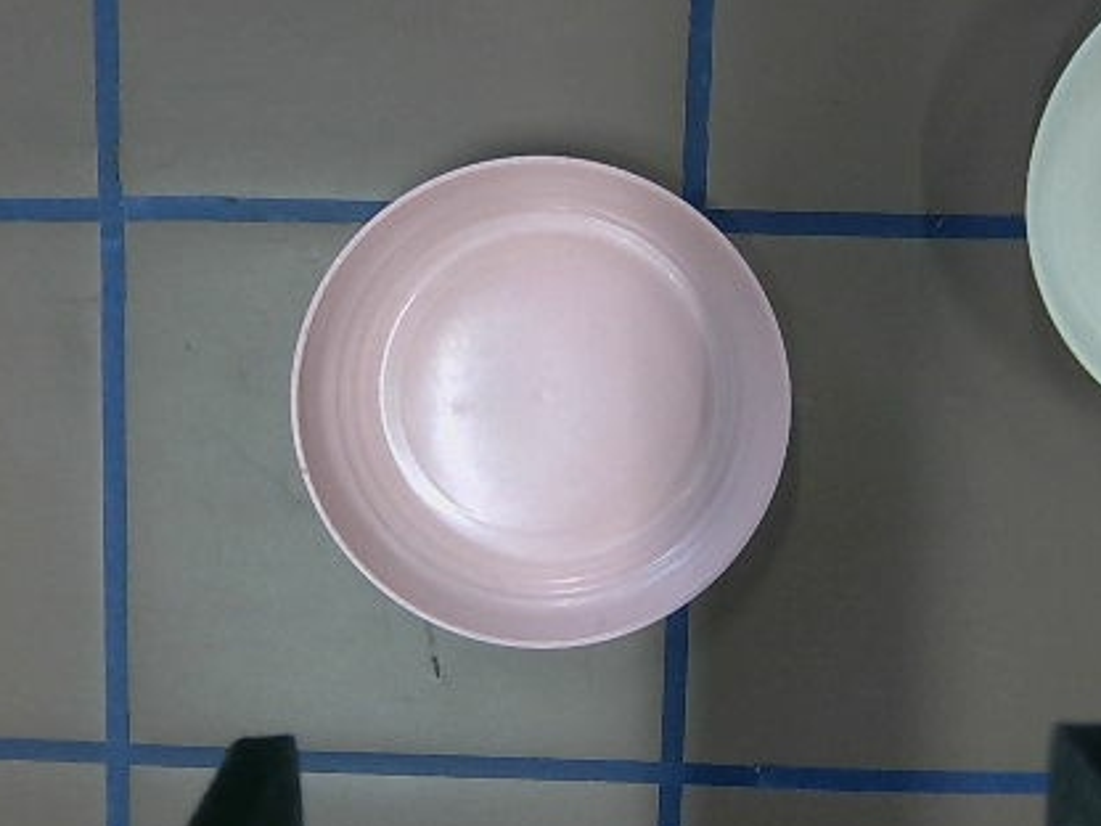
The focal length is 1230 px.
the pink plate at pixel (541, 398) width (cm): 20.1
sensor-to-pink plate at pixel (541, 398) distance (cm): 51.6
